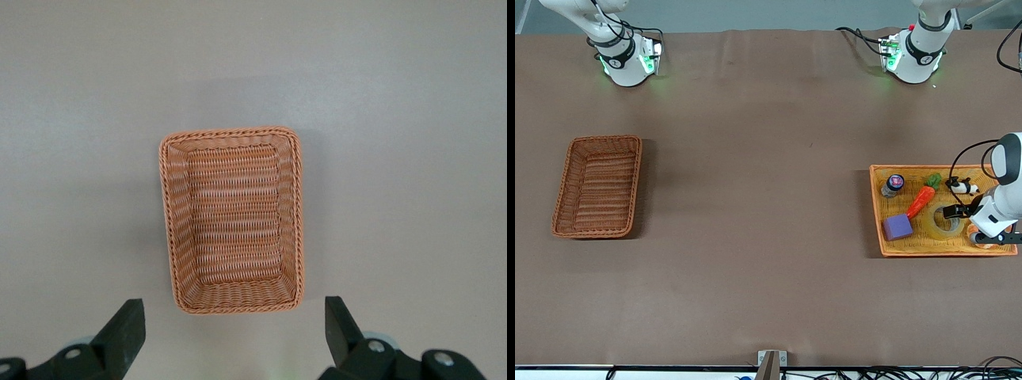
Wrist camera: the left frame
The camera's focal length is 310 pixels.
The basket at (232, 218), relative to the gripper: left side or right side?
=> Measured against the claw, the basket at (232, 218) lies left.
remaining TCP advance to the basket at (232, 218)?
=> Measured along the approach axis, the fingertips are short of the basket at (232, 218) by 0.432 metres.
